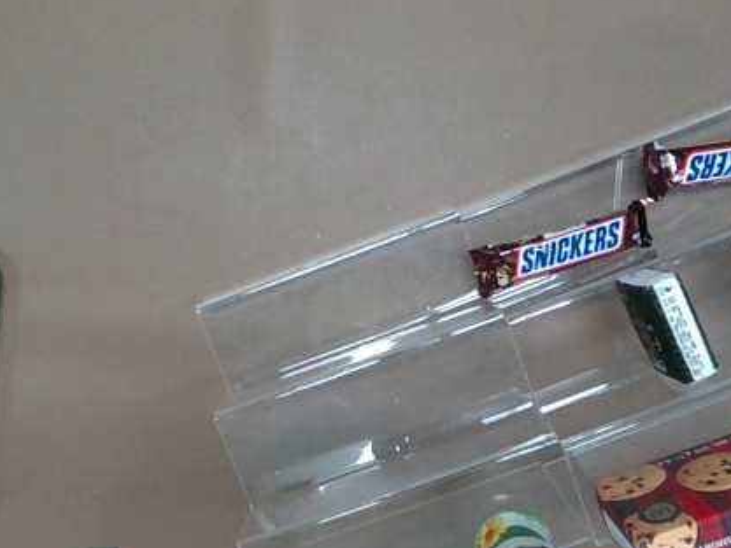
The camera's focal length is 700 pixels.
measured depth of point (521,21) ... 22.4 in
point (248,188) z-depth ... 22.8 in
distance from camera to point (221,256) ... 22.9 in
